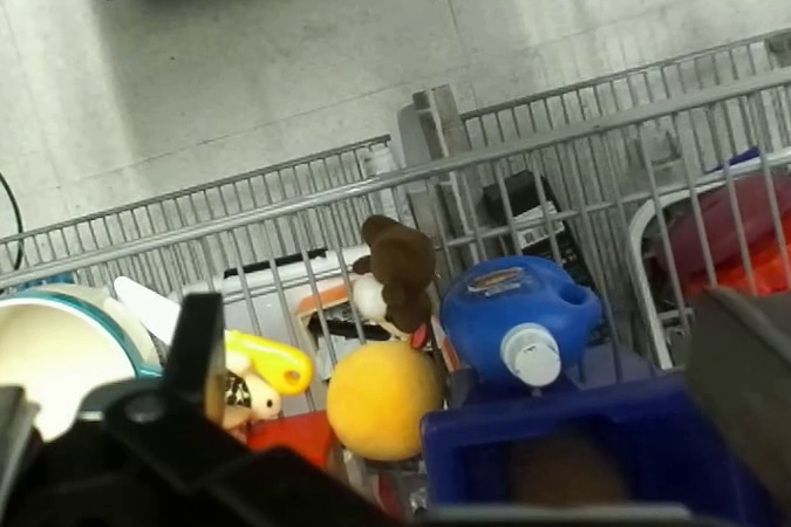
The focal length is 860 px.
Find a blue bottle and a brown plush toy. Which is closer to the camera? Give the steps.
Blue bottle: pixel (520, 316), depth ≈ 40.3 cm
Brown plush toy: pixel (395, 272), depth ≈ 46.5 cm
Depths: 40.3 < 46.5
Closer to the camera: blue bottle
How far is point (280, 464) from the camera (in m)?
0.095
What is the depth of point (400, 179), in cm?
49.4
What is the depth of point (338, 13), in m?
1.182
